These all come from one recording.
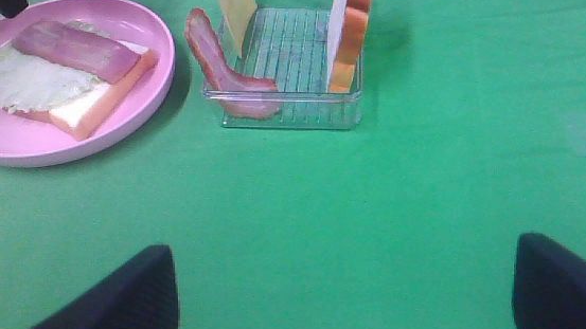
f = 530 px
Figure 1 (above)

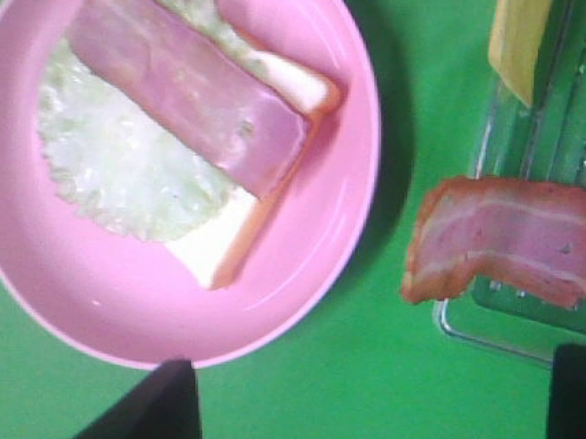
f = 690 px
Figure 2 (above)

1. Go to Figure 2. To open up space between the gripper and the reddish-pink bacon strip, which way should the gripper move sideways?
left
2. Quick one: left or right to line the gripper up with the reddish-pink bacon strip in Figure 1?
left
